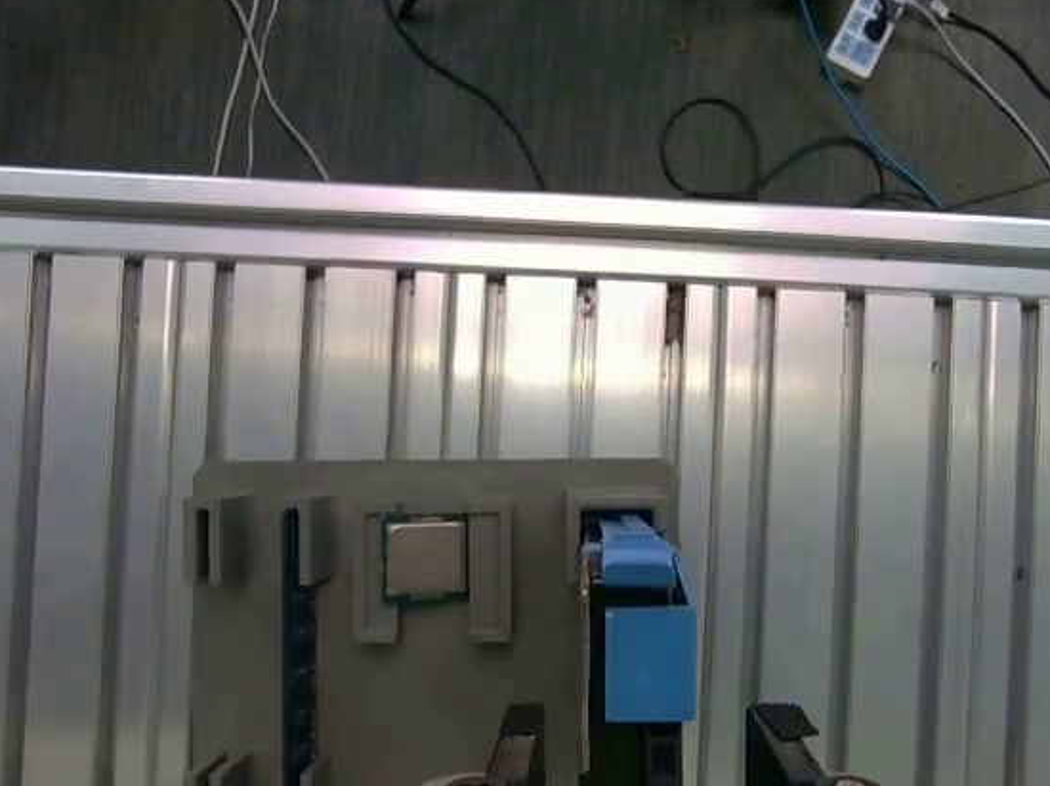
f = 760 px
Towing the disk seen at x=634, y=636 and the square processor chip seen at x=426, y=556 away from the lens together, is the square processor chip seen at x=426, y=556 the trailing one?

no

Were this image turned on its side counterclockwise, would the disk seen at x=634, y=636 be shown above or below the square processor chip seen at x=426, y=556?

above

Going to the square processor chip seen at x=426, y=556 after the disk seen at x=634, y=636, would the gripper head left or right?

left

